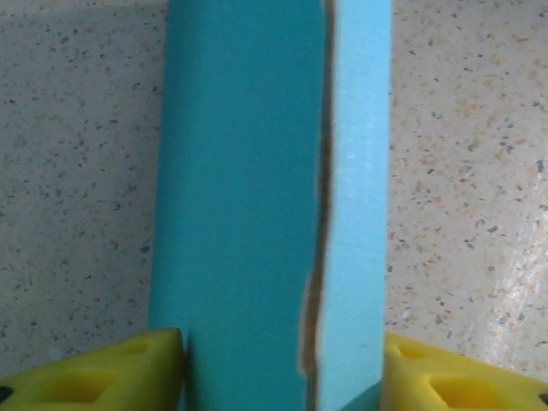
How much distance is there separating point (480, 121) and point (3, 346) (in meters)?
0.261

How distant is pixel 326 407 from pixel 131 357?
0.127 feet

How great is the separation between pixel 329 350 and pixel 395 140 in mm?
137

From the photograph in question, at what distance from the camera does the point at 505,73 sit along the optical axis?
0.174 meters

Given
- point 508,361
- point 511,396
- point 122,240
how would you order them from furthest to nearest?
point 122,240
point 508,361
point 511,396

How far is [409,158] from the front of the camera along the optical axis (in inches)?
6.98

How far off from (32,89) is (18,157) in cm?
3.8

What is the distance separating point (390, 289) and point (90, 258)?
148mm

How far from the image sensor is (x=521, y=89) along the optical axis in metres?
0.172

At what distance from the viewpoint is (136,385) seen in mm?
66

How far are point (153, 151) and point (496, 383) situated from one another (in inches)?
6.82

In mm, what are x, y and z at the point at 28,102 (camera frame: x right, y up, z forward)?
(-135, 56, 210)

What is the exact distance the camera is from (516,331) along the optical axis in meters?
0.165

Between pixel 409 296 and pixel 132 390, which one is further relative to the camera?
pixel 409 296

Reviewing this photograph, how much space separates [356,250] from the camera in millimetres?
65

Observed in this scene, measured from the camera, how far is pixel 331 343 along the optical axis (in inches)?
2.42

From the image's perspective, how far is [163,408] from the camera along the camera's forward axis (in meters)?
0.079

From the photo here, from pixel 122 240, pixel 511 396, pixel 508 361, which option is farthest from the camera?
pixel 122 240

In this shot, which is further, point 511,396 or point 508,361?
point 508,361

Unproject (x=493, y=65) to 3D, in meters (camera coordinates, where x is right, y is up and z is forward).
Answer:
(0.098, 0.063, 0.175)

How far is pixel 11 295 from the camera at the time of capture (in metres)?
0.202

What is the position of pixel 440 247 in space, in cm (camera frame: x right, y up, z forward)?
(7.3, -1.8, 17.2)
